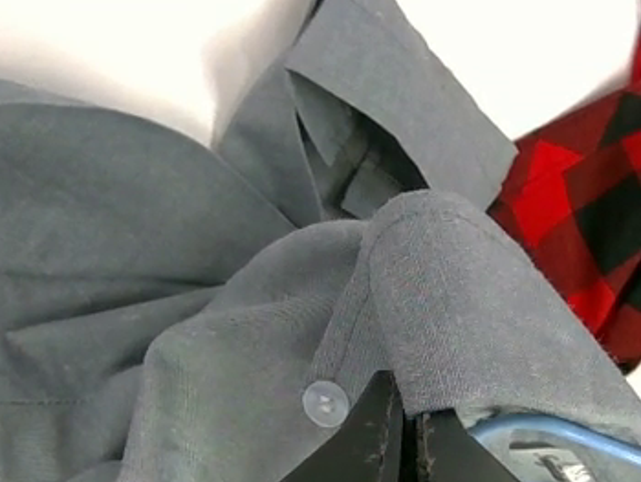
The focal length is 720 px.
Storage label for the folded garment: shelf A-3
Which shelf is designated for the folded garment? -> The folded garment is designated for shelf A-3.
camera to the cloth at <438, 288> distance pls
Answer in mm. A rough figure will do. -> 132 mm
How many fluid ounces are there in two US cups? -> 16 US fluid ounces.
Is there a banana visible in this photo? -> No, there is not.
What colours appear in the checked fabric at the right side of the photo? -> The checked fabric is red and black.
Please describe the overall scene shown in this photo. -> A rumpled grey garment fills most of the view, with dark gripper jaws at the bottom edge close to a fold of the fabric. A checked fabric lies at the right, and a bright white surface is visible at the top. Part of a blue, curved item can be seen near the lower right corner.
